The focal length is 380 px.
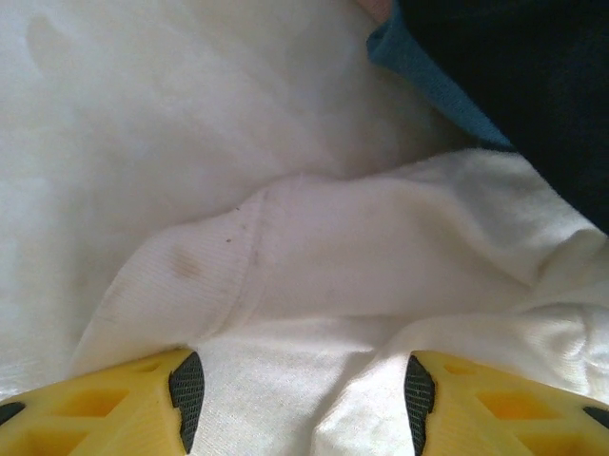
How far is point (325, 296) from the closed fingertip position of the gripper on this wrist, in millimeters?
19

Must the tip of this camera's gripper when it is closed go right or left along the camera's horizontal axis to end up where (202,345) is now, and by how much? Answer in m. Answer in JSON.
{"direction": "left", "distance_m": 0.025}

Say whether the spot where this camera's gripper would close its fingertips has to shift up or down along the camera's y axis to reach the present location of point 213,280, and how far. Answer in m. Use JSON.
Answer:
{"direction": "up", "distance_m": 0.023}

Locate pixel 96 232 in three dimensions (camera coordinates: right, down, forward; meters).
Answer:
(-0.045, 0.000, 0.083)

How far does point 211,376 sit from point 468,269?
0.075 metres

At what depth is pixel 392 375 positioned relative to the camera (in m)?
0.108

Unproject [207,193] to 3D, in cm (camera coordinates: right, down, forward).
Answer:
(-2.2, -0.9, 9.0)

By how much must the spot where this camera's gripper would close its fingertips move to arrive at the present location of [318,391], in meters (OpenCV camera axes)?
(0.005, 0.012, 0.013)

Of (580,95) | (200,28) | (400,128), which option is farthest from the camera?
(400,128)

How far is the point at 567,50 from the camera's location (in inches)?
2.39

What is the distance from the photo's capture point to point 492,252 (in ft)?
0.328

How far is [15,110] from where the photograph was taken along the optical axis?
0.076 meters

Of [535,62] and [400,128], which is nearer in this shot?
[535,62]

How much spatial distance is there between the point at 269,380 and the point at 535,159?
83mm

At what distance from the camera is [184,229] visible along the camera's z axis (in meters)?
0.087

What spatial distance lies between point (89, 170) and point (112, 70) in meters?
0.022

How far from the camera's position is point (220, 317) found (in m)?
0.087

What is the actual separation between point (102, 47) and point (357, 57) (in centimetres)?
6.1

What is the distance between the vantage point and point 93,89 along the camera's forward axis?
8.0cm

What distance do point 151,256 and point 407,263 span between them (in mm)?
65

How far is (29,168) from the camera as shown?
0.078 metres

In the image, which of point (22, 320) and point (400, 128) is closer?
point (22, 320)

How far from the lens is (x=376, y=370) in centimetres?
10.7

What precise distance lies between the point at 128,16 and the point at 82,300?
64mm

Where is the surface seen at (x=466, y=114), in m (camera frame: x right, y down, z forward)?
(0.039, -0.027, 0.086)

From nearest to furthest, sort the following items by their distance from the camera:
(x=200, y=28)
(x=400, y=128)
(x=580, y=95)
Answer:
1. (x=580, y=95)
2. (x=200, y=28)
3. (x=400, y=128)
